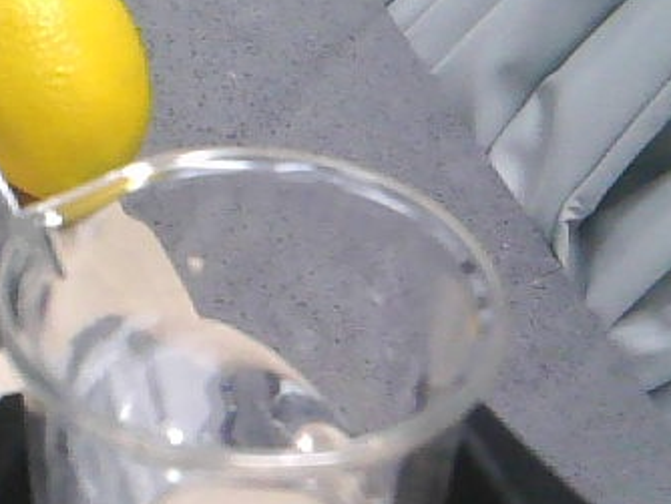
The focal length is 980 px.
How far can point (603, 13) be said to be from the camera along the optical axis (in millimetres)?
576

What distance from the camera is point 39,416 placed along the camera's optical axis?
0.092 metres

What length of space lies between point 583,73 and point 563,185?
0.065 m

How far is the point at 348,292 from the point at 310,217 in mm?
12

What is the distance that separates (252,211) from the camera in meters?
0.125

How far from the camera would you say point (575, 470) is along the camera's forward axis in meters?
0.495

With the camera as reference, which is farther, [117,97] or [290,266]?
[117,97]

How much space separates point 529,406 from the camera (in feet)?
1.637

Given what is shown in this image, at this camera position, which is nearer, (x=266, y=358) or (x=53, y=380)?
(x=53, y=380)

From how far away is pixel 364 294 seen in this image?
0.424 feet

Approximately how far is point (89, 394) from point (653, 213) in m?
0.486

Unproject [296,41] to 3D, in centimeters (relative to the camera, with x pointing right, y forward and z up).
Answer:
(-2.1, 53.6, 11.6)

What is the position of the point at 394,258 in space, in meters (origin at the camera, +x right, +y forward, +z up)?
(0.007, 0.124, -0.001)

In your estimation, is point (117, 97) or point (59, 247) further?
point (117, 97)

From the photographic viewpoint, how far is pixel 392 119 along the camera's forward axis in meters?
0.563

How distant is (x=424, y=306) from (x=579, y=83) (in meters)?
0.485

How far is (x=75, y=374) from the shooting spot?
12.2cm

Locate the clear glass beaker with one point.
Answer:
(246, 418)
